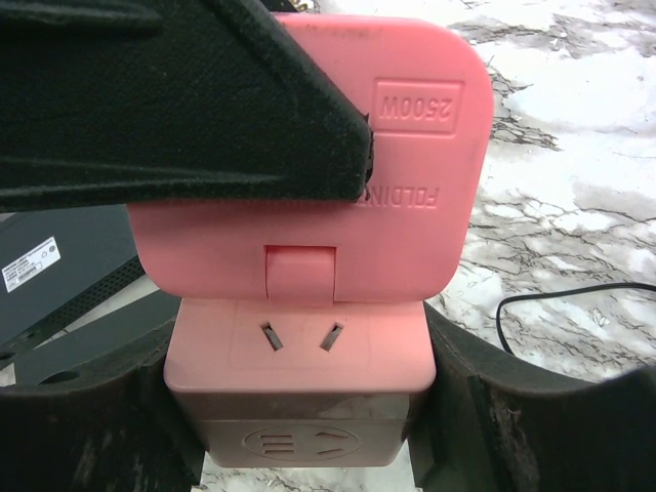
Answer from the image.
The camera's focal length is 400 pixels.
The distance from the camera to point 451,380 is 0.082m.
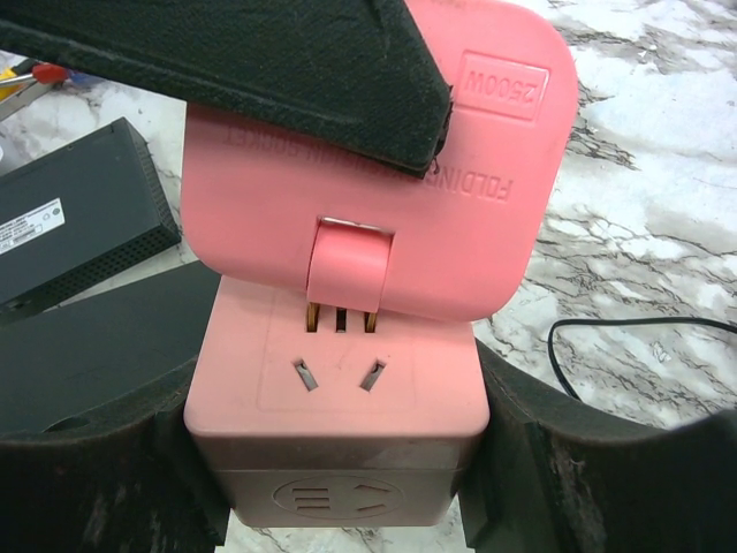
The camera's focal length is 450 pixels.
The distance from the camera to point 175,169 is 0.323m.
